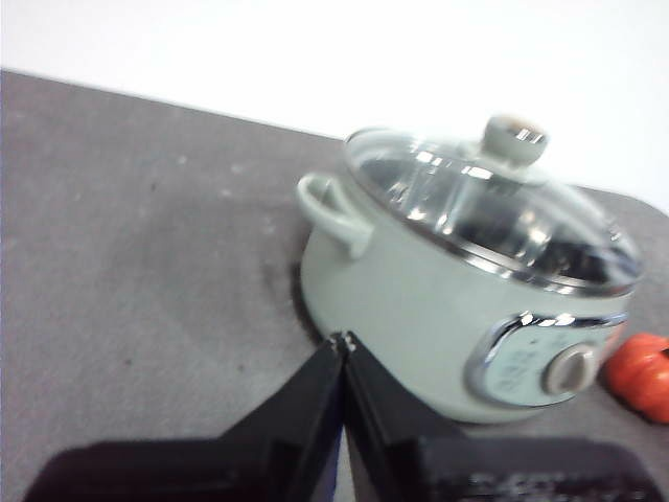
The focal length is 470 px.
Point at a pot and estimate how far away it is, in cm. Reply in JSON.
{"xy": [439, 315], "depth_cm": 29.3}
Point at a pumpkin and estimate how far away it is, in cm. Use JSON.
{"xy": [640, 373], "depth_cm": 41.9}
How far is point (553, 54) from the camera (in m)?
0.88
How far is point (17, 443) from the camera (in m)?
0.25
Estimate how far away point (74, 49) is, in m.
0.66
